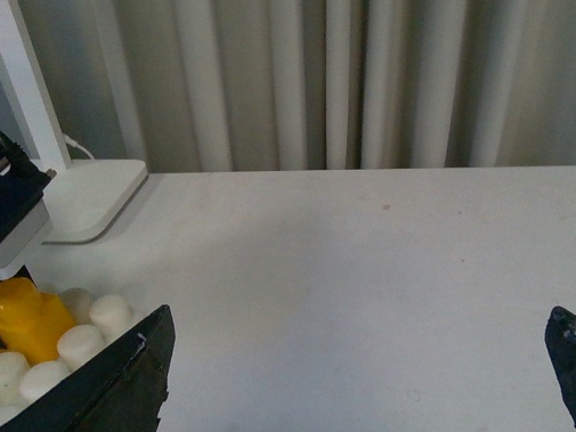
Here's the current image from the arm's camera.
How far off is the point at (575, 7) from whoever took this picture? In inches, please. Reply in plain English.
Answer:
In camera coordinates, the point at (575, 7) has a depth of 20.6 inches.
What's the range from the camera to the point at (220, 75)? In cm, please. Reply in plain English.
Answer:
Seen from the camera, the point at (220, 75) lies at a depth of 56.3 centimetres.
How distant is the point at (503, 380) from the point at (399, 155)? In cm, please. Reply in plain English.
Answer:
Taking depth into account, the point at (399, 155) and the point at (503, 380) are 37.9 centimetres apart.
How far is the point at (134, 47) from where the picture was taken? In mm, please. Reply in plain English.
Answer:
The camera sees the point at (134, 47) at a depth of 566 millimetres.
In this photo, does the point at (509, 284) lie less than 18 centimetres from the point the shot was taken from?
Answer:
Nope
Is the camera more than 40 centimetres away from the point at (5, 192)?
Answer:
Nope
